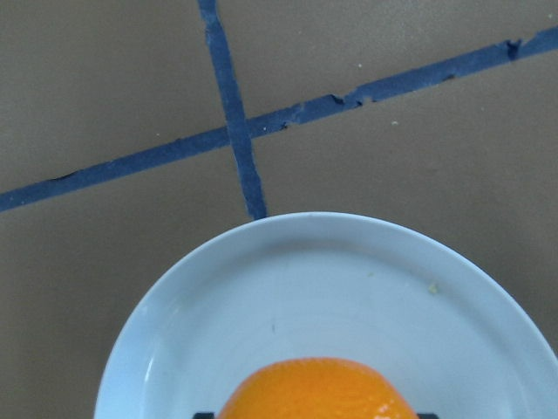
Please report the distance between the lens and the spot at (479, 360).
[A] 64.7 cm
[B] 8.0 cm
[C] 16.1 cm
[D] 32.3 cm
[C] 16.1 cm

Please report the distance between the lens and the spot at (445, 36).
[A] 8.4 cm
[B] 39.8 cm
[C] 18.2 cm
[C] 18.2 cm

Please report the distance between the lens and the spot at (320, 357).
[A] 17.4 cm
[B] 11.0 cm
[A] 17.4 cm

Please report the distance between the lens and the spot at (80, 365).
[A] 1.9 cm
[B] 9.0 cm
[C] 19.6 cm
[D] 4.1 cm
[C] 19.6 cm

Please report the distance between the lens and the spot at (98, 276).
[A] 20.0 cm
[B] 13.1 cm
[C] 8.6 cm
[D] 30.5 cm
[A] 20.0 cm

